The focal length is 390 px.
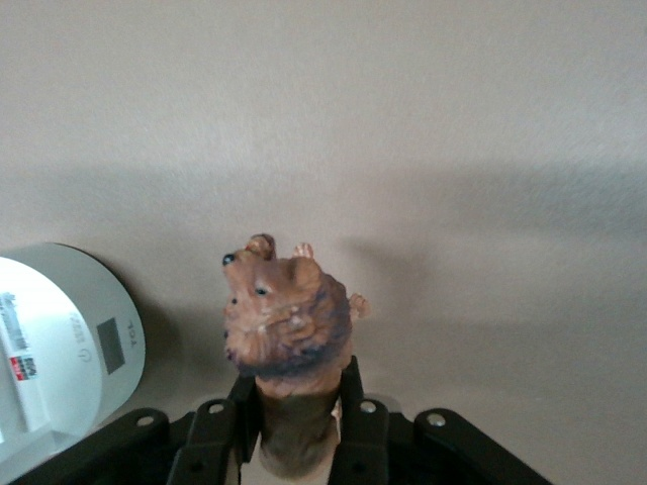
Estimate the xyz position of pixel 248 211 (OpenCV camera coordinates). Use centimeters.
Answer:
(-4.1, -1.9, 20.8)

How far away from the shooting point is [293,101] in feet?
0.634

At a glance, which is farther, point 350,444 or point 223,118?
point 223,118

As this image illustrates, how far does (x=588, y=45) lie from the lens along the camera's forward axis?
0.168 m

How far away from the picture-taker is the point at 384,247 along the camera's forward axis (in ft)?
0.652

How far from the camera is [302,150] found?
0.197 metres

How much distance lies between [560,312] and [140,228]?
0.740ft

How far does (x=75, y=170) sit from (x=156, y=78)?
7.2cm

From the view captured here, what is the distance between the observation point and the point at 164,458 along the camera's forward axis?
0.106 metres

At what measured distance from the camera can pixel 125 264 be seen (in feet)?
0.741

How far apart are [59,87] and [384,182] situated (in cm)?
18.4

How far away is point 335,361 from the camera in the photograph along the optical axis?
10.6 cm

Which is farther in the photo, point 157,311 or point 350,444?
point 157,311

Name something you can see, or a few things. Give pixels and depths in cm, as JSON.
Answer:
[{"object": "lion statue", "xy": [288, 328], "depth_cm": 9.5}]

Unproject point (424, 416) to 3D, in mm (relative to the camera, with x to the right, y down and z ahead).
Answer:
(28, 49, 112)

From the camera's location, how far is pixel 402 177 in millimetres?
191

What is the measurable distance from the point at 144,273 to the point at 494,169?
0.643 feet

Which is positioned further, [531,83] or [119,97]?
[119,97]
